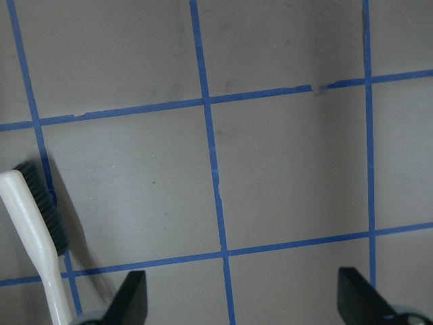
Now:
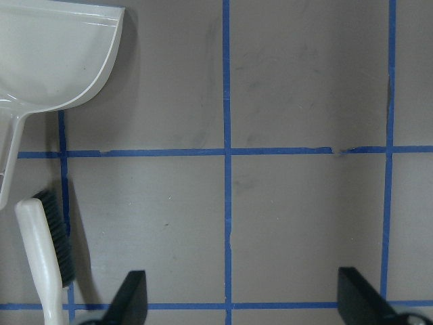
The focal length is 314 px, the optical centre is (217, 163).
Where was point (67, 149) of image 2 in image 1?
[40, 117]
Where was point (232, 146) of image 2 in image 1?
[210, 95]
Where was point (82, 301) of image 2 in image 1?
[80, 268]
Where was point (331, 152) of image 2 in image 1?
[311, 89]
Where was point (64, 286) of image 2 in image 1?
[59, 254]
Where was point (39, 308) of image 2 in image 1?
[38, 280]
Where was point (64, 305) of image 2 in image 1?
[63, 274]
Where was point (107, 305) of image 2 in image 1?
[106, 268]
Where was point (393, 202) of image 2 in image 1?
[375, 134]
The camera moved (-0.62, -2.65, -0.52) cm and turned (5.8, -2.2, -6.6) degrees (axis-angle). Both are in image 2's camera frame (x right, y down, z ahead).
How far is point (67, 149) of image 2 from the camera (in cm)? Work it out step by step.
Same point in image 1: (40, 117)
Lens distortion: small
With the camera's turn undone = (40, 117) rotated by (-5.8, 2.2, 6.6) degrees = (62, 131)
Parallax in y = 131 − 149 = -18 px
Pixels from centre = 131 − 163 = -32 px
Depth = (focal length × move down − pixels from centre × move ahead) / parallax = (314 × (-2.65) − (-32) × (-0.52)) / (-18) = (-832.1 − 16.64) / (-18) = -848.74 / (-18) = 47.2 cm
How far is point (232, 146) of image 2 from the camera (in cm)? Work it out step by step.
Same point in image 1: (210, 95)
Lens distortion: small
With the camera's turn undone = (210, 95) rotated by (-5.8, 2.2, 6.6) degrees = (228, 128)
Parallax in y = 128 − 146 = -18 px
Pixels from centre = 128 − 163 = -35 px
Depth = (focal length × move down − pixels from centre × move ahead) / parallax = (314 × (-2.65) − (-35) × (-0.52)) / (-18) = (-832.1 − 18.2) / (-18) = -850.3 / (-18) = 47.2 cm
